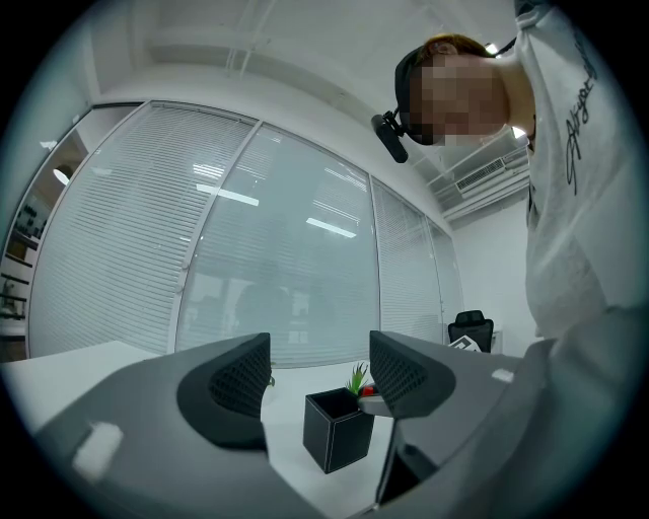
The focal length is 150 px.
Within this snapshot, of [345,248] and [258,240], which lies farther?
[345,248]

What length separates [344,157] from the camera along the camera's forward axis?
1.236m

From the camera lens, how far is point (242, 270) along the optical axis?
62.6cm

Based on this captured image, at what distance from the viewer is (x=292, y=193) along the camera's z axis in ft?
2.857

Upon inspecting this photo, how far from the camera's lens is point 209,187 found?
622mm

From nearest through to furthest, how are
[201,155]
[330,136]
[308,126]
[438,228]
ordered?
1. [201,155]
2. [308,126]
3. [330,136]
4. [438,228]

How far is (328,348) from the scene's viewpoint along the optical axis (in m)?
0.714

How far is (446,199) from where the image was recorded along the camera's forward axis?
2.529 meters

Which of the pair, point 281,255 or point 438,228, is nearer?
point 281,255

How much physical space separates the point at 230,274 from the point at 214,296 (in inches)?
4.56

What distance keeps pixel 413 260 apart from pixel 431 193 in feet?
6.543

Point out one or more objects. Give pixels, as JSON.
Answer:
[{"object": "holder", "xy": [338, 433]}]

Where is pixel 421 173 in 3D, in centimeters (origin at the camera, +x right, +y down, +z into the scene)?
(177.4, -157.8, 235.2)

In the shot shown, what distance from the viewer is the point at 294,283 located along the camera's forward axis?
0.731 m

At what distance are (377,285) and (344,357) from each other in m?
0.508

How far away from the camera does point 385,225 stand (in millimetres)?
1255

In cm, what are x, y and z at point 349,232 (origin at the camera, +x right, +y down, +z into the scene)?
(15.8, -17.4, 100.4)

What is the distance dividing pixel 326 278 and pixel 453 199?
327.8 cm
